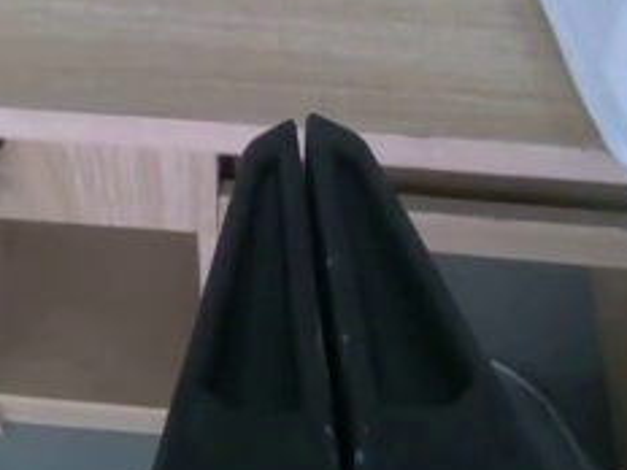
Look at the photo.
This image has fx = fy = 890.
The actual distance between the spot at pixel (122, 447) and the spot at pixel (479, 139) is close to 32.1 in.
In camera coordinates, the spot at pixel (528, 106) has a depth of 20.6 in.
The spot at pixel (122, 447) lies at roughly 45.8 in from the camera.
From the viewpoint of this photo, the spot at pixel (479, 139) is 19.8 in away.
Along the camera's viewing axis, the spot at pixel (263, 66) is 20.4 in out.
Comparing the spot at pixel (131, 360) with the spot at pixel (182, 1), the nearer to the camera is the spot at pixel (182, 1).
Measured in 3D, the distance from the spot at pixel (85, 41) to the spot at pixel (528, 106) is 10.2 in.
The spot at pixel (85, 41) appears at a camera distance of 20.2 in.
